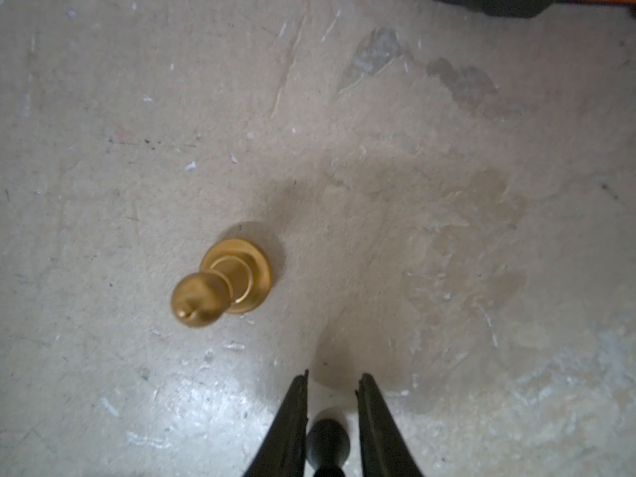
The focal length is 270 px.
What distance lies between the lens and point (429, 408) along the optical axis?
0.10 metres

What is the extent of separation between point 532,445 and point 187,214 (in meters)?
0.16

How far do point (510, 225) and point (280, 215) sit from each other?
0.292 feet

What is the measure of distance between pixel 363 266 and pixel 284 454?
0.06 meters

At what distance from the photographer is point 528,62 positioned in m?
0.10

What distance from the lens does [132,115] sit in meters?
0.10

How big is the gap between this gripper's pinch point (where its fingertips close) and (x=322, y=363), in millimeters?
11

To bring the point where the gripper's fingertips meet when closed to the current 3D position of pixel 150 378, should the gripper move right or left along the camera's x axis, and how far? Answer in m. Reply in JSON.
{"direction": "left", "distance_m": 0.070}

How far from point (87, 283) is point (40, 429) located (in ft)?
0.18

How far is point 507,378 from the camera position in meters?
0.10

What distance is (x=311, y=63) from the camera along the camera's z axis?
0.10 metres

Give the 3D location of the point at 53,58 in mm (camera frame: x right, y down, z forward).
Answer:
(-94, -60, 100)

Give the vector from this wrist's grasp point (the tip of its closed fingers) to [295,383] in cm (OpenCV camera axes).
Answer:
(-1.3, -0.6, -0.6)

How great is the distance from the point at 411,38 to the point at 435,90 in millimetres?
20

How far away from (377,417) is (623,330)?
11.2cm

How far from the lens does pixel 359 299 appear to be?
0.10 metres

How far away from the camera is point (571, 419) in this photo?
0.343ft

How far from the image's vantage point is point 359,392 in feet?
0.32

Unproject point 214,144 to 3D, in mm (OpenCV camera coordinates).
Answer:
(-38, -33, 101)

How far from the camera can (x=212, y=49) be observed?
0.10 m

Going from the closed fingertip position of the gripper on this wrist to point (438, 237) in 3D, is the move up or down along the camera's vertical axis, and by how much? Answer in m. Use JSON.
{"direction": "up", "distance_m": 0.051}

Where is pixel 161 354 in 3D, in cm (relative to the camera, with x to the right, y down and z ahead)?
(-6.0, 4.1, 10.6)
